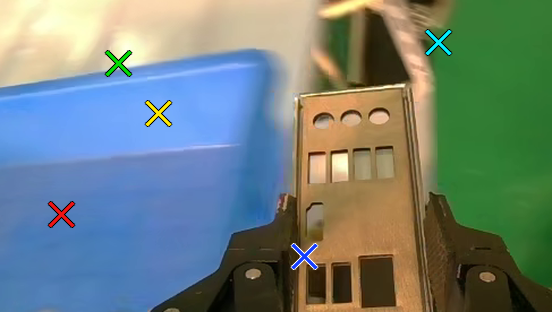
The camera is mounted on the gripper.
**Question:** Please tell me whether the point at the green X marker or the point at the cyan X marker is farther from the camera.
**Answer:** The point at the cyan X marker

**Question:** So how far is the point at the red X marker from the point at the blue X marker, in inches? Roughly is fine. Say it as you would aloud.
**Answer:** Ten inches

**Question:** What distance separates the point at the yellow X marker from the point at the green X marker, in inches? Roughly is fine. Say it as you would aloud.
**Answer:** Six inches

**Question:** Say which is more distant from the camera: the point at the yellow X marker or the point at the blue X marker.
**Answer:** The point at the yellow X marker

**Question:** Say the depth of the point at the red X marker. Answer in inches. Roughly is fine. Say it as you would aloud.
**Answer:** Fifteen inches

